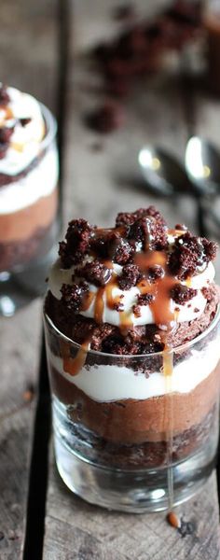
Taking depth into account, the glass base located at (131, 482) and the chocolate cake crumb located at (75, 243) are 11.5 cm apart.
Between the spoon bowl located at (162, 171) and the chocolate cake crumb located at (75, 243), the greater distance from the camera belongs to the spoon bowl.
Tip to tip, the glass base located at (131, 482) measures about 6.7 cm.
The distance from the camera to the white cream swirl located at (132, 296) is 57.0 cm.
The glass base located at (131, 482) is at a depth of 61.7 cm.
